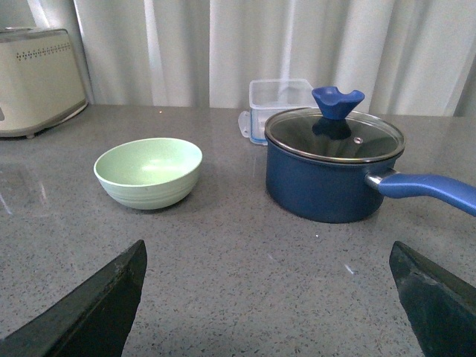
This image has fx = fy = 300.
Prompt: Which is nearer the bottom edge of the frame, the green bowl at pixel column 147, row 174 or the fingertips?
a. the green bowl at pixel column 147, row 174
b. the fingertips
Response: b

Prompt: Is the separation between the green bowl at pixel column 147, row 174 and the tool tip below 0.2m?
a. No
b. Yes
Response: a

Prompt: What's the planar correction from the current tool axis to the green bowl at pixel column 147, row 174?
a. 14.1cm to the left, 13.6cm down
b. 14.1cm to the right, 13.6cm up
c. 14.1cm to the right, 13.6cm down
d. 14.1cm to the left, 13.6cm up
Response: a

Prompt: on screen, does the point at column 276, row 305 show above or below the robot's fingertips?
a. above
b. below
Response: b

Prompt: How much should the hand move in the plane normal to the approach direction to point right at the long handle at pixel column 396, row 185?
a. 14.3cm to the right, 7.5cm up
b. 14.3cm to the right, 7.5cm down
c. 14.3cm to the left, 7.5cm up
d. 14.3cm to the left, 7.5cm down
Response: b

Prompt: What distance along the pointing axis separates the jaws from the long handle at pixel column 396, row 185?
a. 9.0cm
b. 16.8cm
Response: b

